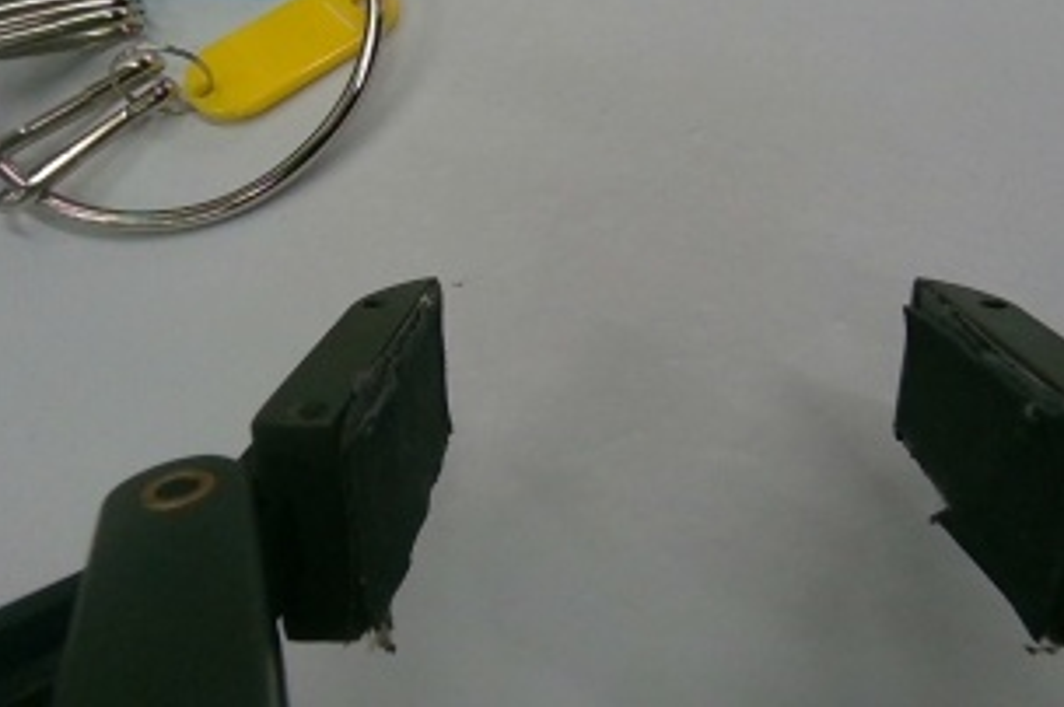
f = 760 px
- How much does the yellow tag measure along its longest side, in cm?
- That's around 4.2 centimeters.
